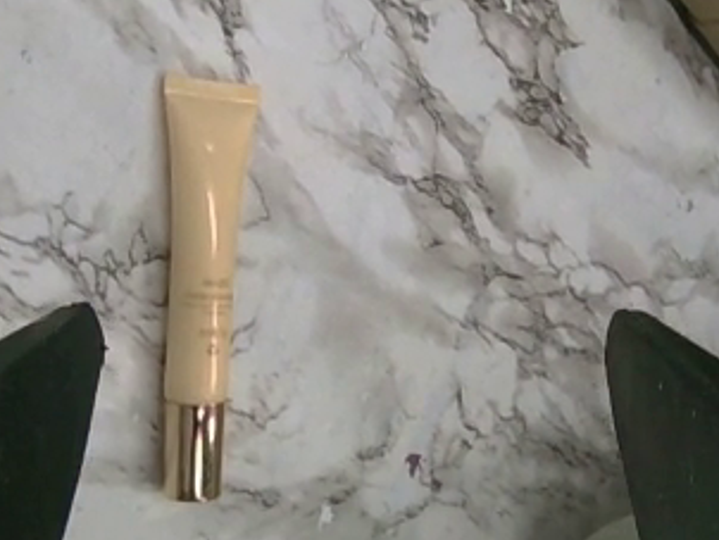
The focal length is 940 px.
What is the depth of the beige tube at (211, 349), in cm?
28.2
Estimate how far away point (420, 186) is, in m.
0.364
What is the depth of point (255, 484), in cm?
30.8
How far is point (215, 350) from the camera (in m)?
0.274
